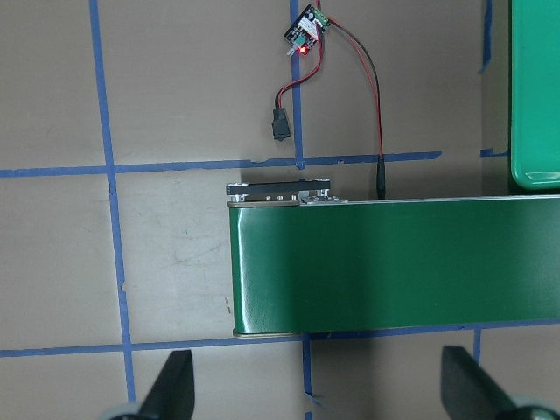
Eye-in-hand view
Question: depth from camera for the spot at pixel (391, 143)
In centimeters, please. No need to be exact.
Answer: 52 centimeters

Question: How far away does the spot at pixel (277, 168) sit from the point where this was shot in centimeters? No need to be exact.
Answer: 52 centimeters

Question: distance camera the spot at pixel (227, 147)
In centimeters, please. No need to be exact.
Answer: 51 centimeters

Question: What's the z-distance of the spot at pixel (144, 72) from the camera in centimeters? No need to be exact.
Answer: 50 centimeters

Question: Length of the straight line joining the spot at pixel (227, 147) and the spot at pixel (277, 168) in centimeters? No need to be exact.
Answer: 7 centimeters

